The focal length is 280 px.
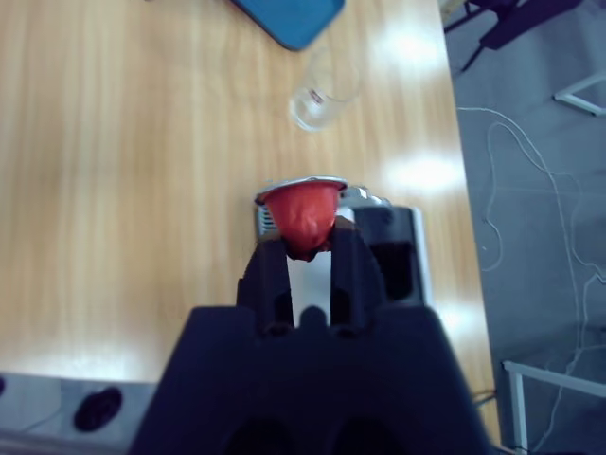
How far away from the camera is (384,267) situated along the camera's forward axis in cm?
17.3

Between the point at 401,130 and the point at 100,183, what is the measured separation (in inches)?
17.44

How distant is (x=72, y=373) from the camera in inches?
10.70

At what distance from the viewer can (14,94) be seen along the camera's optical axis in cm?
27.9

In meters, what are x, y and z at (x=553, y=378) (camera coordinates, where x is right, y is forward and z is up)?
(1.176, 1.331, -0.667)

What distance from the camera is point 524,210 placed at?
1.791 m

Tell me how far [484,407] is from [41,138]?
0.722 metres

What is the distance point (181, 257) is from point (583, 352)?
2.692 meters

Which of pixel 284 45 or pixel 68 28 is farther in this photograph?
pixel 284 45

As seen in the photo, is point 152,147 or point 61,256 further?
point 152,147

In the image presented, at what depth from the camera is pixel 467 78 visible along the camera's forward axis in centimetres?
173.1

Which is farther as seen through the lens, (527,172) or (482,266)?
(527,172)

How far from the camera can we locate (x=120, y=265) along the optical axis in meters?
0.300

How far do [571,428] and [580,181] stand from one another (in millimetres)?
1779

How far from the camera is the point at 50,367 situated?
26.5cm

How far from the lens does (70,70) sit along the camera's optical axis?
11.89 inches

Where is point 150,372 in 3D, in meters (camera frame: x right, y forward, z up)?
(-0.172, 0.299, -0.140)

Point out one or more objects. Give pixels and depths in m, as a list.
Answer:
- red capsule [305,213]: 0.110 m
